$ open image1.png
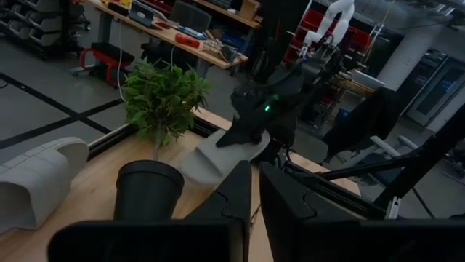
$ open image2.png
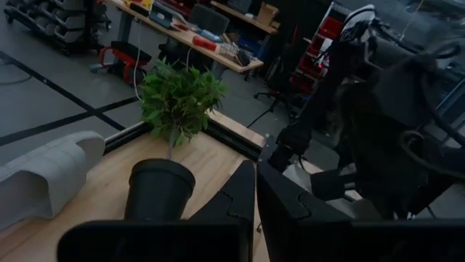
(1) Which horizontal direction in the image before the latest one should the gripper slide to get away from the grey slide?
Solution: right
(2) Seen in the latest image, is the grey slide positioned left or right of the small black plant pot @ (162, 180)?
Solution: left
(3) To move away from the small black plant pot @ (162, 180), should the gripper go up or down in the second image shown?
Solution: up
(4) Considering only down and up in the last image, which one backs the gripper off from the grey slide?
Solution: up
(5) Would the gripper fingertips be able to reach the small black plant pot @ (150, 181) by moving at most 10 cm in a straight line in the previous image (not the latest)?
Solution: no
